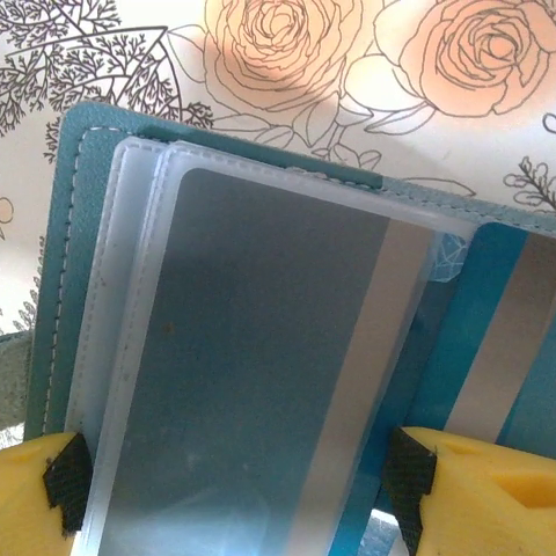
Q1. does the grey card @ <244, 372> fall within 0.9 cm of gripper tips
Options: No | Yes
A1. No

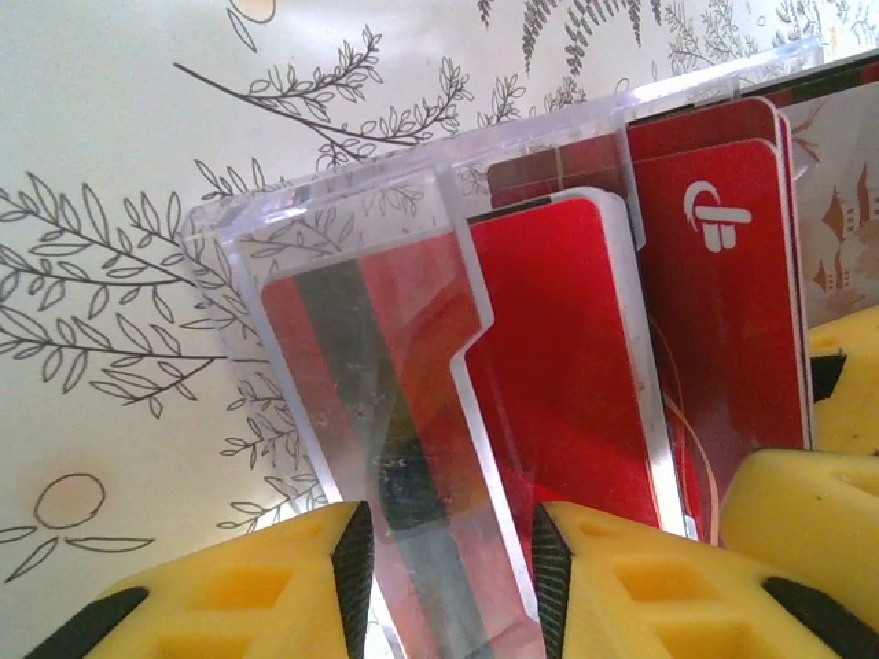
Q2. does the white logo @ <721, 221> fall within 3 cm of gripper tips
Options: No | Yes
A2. No

